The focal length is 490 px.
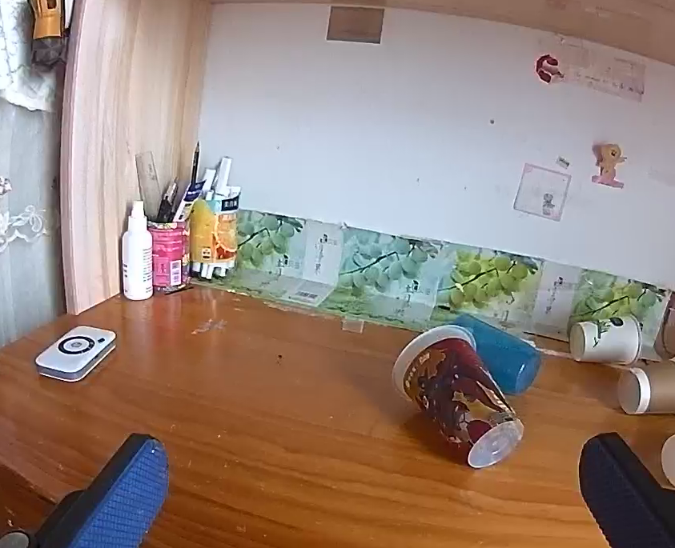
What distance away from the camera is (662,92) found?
561 mm

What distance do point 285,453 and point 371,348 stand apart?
224 mm

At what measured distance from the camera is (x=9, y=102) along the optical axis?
475 millimetres

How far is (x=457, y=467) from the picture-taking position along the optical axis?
1.248 ft

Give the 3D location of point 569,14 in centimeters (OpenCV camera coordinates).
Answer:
(27.1, -31.6, 48.1)

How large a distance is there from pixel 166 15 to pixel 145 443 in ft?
2.234

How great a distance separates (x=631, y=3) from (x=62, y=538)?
0.557 metres

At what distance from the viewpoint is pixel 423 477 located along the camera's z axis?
0.366 m

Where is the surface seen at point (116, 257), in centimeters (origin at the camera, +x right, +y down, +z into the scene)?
(-30.8, -2.6, 63.8)

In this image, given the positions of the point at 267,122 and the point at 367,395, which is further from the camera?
the point at 267,122

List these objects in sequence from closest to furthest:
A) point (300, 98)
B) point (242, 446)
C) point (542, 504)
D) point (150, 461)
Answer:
1. point (150, 461)
2. point (542, 504)
3. point (242, 446)
4. point (300, 98)

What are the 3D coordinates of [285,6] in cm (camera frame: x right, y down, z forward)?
(-8.6, -41.6, 68.3)

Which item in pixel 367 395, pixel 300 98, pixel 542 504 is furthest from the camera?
pixel 300 98

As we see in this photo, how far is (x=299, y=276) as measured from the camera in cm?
79.2

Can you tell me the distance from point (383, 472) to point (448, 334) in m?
0.140

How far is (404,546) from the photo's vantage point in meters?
0.294

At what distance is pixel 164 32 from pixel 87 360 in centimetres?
46.2

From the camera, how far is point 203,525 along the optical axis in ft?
0.961

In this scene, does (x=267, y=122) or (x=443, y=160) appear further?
(x=267, y=122)

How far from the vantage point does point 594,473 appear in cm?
9.1

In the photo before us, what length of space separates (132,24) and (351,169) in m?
0.384

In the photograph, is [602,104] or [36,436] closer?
[36,436]

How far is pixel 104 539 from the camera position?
77 mm
